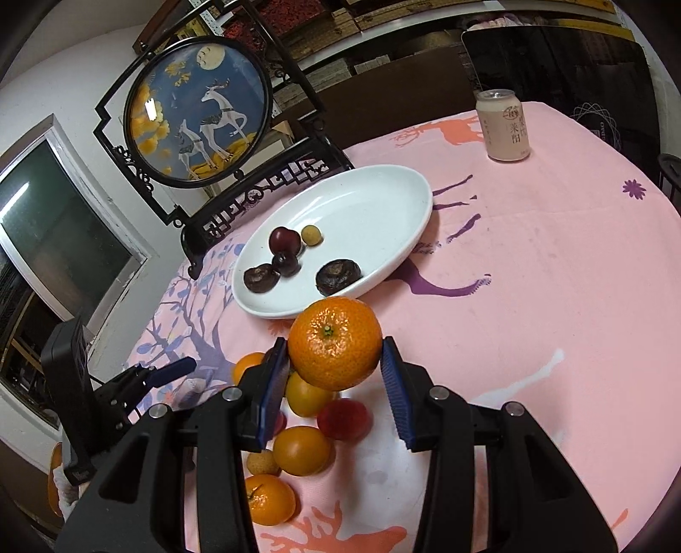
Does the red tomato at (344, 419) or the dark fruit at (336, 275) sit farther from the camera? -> The more distant is the dark fruit.
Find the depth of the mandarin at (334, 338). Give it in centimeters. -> Roughly 10.6 centimeters from the viewpoint.
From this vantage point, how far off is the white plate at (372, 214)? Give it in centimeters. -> Around 31.2 centimeters.
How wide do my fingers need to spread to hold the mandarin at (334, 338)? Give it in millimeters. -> Just about 41 millimeters.
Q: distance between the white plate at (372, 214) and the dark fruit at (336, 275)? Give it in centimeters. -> 12.3 centimeters or so.
